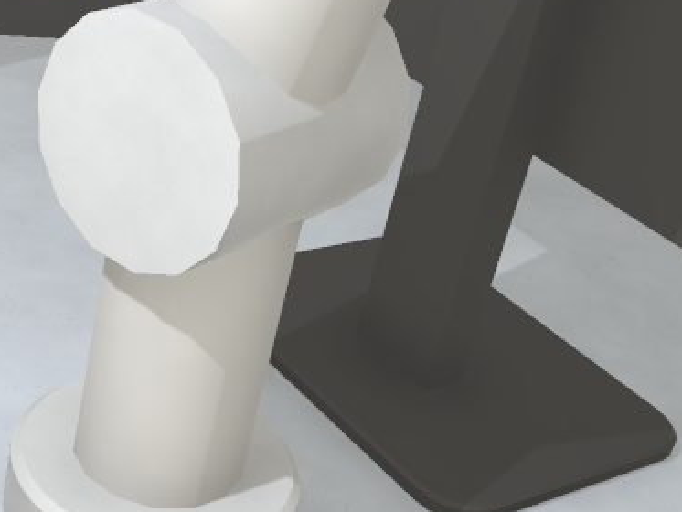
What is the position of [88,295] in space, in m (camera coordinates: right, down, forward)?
(-0.134, 0.021, 0.743)

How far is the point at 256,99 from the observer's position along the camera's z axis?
45.6 cm

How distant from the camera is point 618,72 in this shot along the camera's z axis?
0.63 metres

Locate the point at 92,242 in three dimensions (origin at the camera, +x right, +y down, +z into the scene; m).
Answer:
(-0.088, -0.005, 0.498)

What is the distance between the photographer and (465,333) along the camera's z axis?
71.6 centimetres

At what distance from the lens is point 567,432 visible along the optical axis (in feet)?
2.35

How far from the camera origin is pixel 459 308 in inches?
27.62

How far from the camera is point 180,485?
0.55m

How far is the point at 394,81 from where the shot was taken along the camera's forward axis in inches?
20.30

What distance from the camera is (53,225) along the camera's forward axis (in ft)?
2.62

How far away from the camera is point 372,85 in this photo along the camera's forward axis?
0.51m
